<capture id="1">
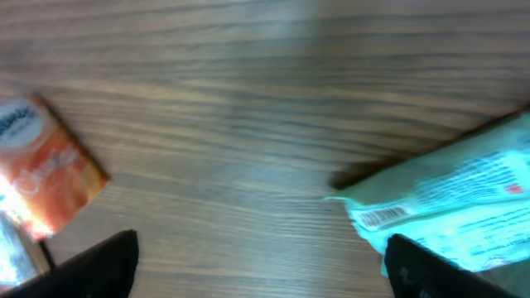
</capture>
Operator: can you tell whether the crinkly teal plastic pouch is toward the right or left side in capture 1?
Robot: Right.
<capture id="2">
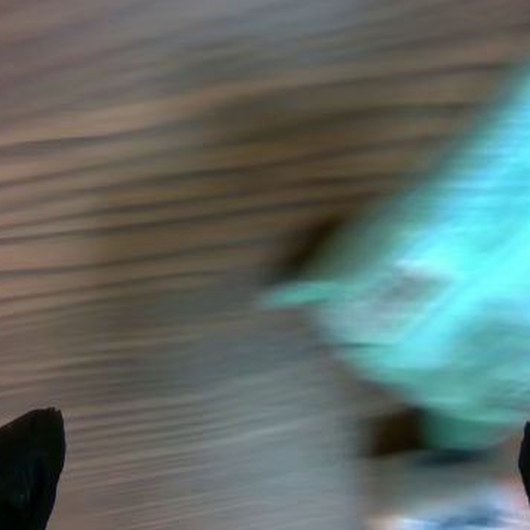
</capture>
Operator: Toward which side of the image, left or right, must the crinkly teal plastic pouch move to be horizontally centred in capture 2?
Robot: Left.
